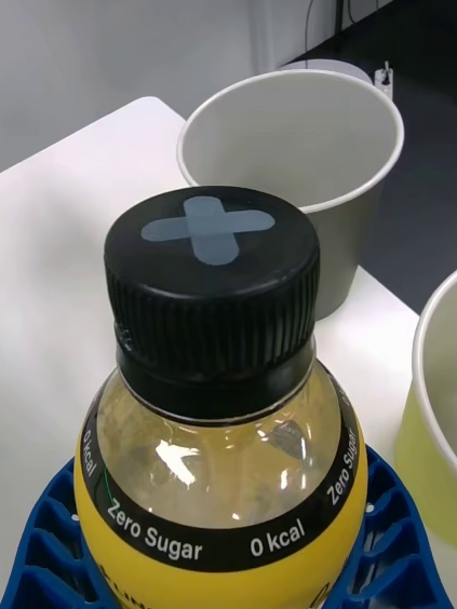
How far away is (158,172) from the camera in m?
0.75

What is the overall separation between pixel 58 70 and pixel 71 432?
5.008 ft

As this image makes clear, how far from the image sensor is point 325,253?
403 mm

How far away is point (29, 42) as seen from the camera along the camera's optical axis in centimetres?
144.0

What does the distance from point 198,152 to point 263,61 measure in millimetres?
1955

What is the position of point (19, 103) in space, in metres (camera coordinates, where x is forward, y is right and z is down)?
(1.545, -0.771, -0.745)

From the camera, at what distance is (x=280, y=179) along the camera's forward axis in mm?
553

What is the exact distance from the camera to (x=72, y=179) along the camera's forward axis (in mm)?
780

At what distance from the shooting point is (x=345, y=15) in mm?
2198

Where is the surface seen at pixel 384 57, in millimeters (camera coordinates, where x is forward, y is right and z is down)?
(2084, 769, -1222)

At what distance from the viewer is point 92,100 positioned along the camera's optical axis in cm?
170.2

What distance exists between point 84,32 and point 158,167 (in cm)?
114.1

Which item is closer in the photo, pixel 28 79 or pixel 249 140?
pixel 249 140

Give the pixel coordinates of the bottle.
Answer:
(220,462)

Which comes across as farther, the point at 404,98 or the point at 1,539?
the point at 404,98

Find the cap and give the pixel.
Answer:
[213,300]

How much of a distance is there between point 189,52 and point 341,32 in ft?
3.09

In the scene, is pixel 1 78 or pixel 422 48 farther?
pixel 422 48

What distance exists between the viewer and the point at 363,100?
0.42m
